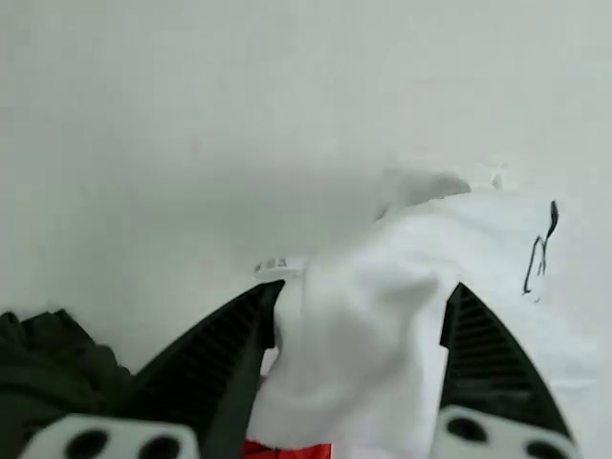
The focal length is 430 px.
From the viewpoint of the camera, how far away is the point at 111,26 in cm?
38.5

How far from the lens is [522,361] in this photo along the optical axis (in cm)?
9.1

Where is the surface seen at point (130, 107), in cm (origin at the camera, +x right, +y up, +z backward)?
(-14.8, 10.4, -36.6)

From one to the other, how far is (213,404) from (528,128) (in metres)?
0.285

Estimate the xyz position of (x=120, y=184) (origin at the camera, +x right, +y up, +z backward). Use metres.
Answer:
(-0.153, 0.039, -0.356)

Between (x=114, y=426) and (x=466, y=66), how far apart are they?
312 mm

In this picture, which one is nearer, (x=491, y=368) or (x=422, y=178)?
(x=491, y=368)

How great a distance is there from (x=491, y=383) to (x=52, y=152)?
40.3 centimetres

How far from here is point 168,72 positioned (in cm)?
36.3

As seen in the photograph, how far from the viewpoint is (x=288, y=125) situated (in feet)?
1.085

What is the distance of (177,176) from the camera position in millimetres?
346

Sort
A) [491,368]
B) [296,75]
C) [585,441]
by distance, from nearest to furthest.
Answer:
[491,368] < [585,441] < [296,75]

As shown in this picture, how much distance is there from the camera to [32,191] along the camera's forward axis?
37.5 cm

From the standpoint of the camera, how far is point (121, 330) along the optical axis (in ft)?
1.098

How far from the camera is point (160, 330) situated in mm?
327

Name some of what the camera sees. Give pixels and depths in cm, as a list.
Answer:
- dark cloth [48, 368]: 31.7 cm

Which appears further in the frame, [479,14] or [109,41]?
[109,41]

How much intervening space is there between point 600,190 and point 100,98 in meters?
0.388
